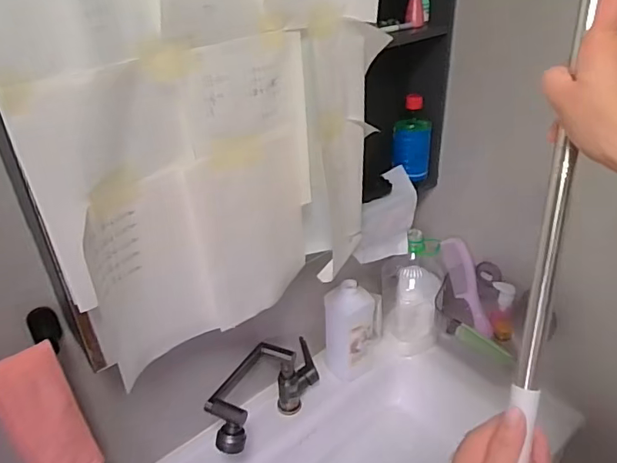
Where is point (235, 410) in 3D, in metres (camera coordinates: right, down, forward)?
(-0.118, 0.288, 0.802)

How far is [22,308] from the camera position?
0.707m

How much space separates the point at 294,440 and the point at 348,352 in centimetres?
20.2

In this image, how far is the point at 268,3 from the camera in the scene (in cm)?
58.9

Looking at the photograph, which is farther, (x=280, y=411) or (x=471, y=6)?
(x=280, y=411)

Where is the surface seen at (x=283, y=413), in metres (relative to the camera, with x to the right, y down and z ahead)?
(-0.050, 0.365, 0.998)

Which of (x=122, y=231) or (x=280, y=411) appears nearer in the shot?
(x=122, y=231)

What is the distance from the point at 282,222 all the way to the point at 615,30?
46.8 cm

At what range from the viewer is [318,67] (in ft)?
2.222

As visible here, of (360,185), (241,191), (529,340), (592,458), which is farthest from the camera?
(592,458)

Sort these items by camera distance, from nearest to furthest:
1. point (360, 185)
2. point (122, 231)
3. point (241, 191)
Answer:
point (122, 231) < point (241, 191) < point (360, 185)

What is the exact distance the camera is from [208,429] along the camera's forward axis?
981 mm

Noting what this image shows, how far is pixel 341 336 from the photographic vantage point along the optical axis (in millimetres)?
1019

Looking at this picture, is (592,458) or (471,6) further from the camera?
(592,458)

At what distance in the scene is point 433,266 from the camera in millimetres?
1072

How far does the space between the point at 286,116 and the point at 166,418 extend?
0.608 m

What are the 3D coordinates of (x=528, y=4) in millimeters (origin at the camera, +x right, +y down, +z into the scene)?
(362, -373, 819)

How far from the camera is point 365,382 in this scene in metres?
1.069

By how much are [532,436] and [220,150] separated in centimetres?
44.6

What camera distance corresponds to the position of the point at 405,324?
1.117 meters

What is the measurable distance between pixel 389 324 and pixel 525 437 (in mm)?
713

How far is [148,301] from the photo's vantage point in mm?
632

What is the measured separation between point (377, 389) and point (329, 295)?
245mm
